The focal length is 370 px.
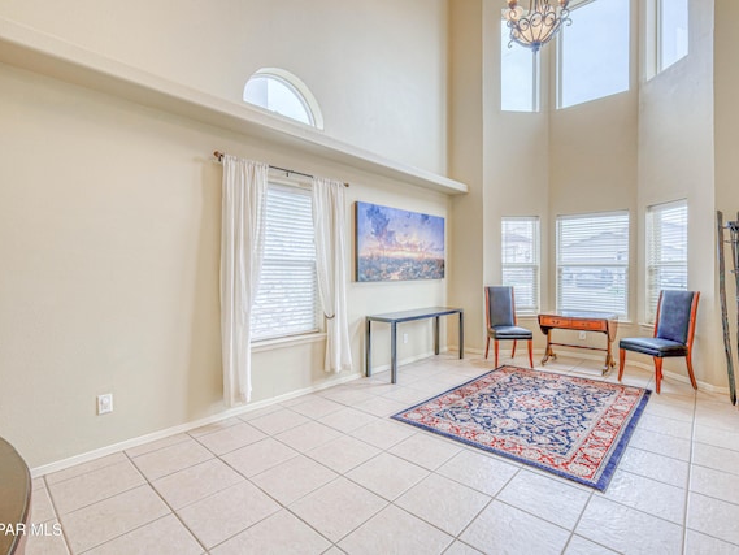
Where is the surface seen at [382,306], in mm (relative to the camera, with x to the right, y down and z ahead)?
(177, 366, 4755)

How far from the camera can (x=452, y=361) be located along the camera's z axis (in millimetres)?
5109

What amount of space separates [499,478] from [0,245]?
3.37 meters

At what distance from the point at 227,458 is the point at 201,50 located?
10.5 feet

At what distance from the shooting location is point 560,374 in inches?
174

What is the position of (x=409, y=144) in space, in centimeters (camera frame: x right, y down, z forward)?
(57, -183, 507)

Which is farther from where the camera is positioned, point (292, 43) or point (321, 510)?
point (292, 43)

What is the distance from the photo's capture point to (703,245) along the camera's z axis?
150 inches

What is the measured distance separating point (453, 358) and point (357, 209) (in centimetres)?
258

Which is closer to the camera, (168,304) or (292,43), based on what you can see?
(168,304)

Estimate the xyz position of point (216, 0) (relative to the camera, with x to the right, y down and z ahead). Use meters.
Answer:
(-1.28, -2.33, 3.18)

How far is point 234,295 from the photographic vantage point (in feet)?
10.6

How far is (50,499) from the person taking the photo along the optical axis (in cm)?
219

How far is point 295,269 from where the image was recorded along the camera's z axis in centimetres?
387

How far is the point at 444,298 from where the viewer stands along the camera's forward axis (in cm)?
577

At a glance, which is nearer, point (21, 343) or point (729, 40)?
point (21, 343)

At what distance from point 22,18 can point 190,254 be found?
1712 millimetres

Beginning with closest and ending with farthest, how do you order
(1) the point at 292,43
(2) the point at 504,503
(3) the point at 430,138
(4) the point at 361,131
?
(2) the point at 504,503
(1) the point at 292,43
(4) the point at 361,131
(3) the point at 430,138

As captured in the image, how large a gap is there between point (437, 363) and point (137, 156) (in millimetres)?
4042

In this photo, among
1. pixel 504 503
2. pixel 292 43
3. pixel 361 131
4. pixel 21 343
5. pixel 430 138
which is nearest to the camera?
pixel 504 503

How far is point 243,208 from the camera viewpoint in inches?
129

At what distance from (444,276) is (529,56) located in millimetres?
3718

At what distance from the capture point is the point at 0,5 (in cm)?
234
